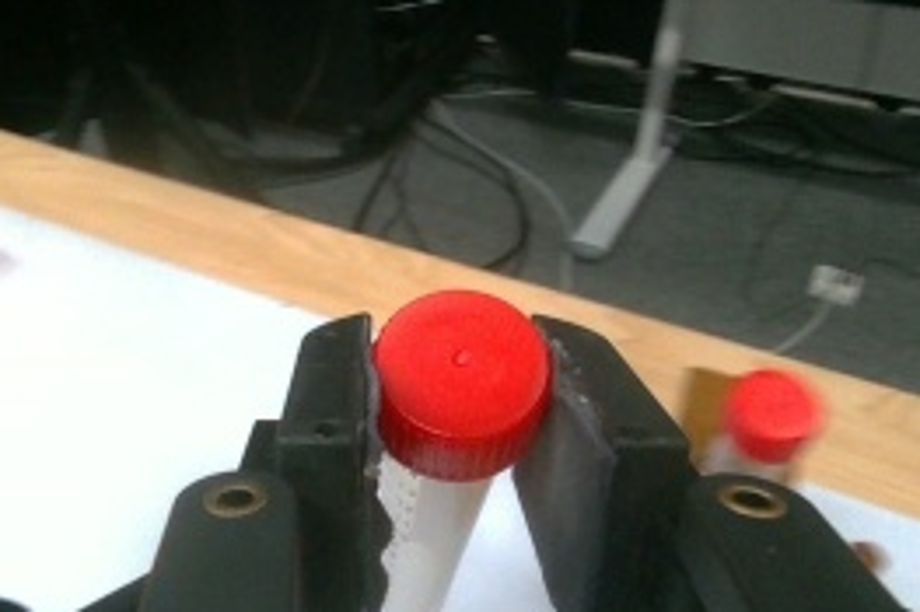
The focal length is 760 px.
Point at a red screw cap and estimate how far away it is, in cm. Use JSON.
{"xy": [460, 347], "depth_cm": 7.8}
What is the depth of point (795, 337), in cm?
128.3
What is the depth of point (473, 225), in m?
1.553
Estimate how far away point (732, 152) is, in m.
1.706
